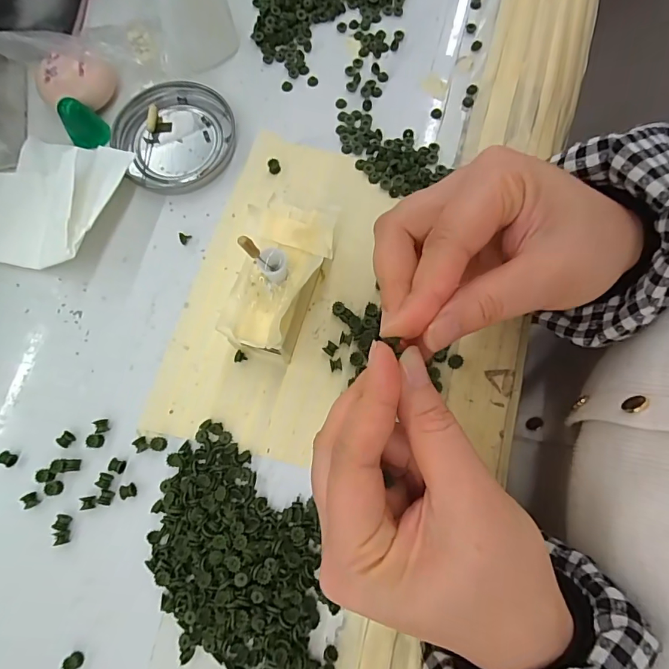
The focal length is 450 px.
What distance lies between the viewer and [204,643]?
0.715 feet

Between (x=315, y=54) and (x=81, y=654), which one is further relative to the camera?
(x=315, y=54)

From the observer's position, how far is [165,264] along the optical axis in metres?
0.275

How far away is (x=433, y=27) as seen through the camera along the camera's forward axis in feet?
1.030

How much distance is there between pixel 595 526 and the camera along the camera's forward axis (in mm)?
197

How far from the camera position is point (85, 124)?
0.938ft

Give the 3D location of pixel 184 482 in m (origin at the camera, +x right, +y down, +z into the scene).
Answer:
(-0.080, 0.078, 0.236)

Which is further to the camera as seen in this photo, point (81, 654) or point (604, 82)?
point (604, 82)

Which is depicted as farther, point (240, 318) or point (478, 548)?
point (240, 318)

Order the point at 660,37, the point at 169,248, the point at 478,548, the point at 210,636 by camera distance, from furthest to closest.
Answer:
the point at 660,37 → the point at 169,248 → the point at 210,636 → the point at 478,548

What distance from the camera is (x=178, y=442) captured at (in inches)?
9.67

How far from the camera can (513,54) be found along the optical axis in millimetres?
293

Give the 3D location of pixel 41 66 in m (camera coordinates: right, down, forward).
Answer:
(-0.187, -0.171, 0.284)

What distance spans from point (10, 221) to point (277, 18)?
0.735 ft

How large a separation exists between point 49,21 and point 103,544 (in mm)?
349

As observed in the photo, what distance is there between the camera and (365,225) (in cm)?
27.9

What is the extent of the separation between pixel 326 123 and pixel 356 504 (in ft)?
0.807

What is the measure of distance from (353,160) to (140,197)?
137 millimetres

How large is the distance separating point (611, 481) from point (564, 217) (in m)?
0.119

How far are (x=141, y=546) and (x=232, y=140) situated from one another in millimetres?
247

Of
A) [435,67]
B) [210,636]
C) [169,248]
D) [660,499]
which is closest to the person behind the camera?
[660,499]

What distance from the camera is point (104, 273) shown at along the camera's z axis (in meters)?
0.273

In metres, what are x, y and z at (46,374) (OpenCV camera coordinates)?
(-0.168, 0.024, 0.260)
